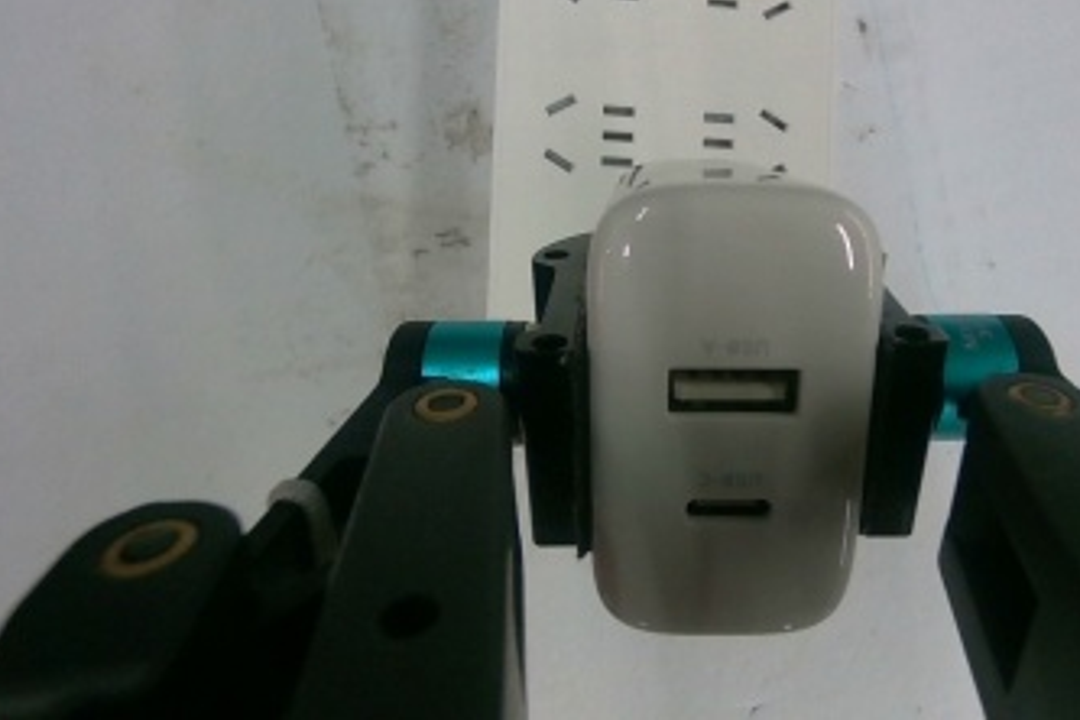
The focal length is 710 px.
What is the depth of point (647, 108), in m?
0.173
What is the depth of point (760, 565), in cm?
9.3
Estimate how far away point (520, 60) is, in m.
0.170
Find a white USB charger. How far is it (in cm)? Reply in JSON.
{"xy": [734, 413], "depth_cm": 8.8}
